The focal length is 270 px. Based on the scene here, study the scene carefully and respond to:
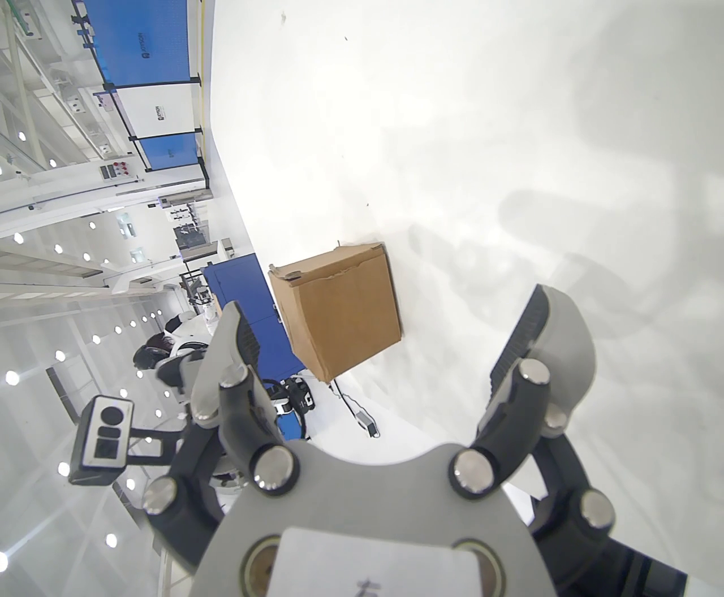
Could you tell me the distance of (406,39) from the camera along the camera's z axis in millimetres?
140

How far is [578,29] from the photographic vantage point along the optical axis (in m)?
0.09

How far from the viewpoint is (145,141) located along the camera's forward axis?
3897 mm

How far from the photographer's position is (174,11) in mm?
2658

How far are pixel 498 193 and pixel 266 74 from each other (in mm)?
310

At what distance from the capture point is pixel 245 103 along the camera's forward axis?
0.38 metres

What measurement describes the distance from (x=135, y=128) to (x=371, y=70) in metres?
5.38

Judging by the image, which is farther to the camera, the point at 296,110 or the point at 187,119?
the point at 187,119

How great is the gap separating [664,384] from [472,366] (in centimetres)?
9.6

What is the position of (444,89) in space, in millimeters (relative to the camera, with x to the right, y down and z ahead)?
(36, -100, 134)

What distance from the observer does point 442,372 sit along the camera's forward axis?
21.4 cm

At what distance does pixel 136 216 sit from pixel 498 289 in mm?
7348

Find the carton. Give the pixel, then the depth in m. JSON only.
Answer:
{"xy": [340, 306], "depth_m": 0.199}

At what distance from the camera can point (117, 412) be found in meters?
0.22

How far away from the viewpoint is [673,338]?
95mm

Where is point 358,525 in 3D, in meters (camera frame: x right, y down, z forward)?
(-0.003, 0.046, 0.050)

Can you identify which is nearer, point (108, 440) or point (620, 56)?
point (620, 56)

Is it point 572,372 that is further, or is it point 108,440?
point 108,440
